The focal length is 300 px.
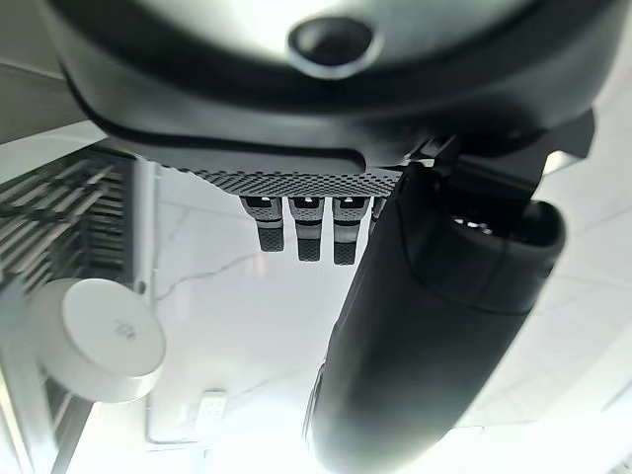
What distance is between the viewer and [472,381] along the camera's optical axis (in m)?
0.074

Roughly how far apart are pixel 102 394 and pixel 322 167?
42.0 centimetres

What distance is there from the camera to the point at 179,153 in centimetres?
6.9

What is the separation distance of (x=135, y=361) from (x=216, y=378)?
1.968ft

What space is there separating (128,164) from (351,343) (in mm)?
498

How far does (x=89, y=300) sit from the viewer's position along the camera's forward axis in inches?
14.83

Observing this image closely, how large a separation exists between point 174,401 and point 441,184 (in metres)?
1.102

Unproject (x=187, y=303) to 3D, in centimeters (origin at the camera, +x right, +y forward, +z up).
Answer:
(-36.0, 75.4, -13.5)

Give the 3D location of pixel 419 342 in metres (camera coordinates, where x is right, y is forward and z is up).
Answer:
(0.021, 0.072, -0.022)

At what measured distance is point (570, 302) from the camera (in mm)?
949

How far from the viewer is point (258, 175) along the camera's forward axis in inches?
3.26

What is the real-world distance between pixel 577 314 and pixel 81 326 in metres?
1.268

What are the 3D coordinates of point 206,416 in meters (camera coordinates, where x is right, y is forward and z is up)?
(-0.408, 0.992, -0.548)

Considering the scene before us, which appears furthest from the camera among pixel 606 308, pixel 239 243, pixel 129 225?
pixel 606 308

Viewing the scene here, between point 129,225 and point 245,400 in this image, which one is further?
point 245,400

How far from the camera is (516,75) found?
1.86 inches

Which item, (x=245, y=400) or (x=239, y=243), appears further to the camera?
(x=245, y=400)

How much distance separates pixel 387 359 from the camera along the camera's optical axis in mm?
75

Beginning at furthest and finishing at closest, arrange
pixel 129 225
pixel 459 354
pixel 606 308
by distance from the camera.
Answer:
pixel 606 308, pixel 129 225, pixel 459 354

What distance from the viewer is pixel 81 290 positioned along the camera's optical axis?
0.374 m

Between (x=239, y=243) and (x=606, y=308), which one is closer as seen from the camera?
(x=239, y=243)

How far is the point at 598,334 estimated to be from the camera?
104.7cm

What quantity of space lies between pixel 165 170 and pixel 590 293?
4.007 feet
